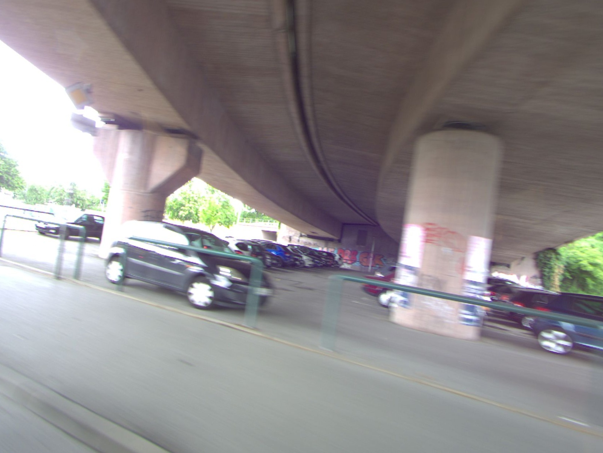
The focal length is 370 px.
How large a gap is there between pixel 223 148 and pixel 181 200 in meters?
50.6

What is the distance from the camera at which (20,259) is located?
8.98 meters

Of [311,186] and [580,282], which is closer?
[311,186]

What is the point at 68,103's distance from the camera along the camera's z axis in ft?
22.5

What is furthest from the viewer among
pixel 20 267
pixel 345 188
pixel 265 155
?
pixel 345 188

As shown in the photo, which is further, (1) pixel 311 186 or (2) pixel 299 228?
(2) pixel 299 228

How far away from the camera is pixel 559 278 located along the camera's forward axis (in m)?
39.5

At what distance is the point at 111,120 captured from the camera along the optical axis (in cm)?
1345

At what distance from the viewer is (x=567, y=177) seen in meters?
11.8

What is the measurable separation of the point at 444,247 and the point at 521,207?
31.5ft

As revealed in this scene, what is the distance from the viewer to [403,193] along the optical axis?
17761 mm

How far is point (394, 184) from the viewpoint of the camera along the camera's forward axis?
16.6 m

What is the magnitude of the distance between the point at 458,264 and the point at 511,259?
30.6 meters

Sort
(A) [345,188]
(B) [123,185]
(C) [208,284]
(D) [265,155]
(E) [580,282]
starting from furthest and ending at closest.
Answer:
(E) [580,282]
(A) [345,188]
(D) [265,155]
(B) [123,185]
(C) [208,284]

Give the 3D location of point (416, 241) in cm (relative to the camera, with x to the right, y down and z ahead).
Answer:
(280, 35, 915)

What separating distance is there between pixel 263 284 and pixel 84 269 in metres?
5.36

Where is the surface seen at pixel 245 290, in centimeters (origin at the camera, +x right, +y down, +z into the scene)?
(-98, 108, 649)

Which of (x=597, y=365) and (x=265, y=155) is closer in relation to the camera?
(x=597, y=365)

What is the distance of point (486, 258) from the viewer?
29.4ft

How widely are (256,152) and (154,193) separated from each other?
943 centimetres

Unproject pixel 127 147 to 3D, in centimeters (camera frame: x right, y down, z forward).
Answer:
(-610, -265, 1293)

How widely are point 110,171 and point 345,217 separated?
103 ft

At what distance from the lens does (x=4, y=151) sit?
39605 millimetres
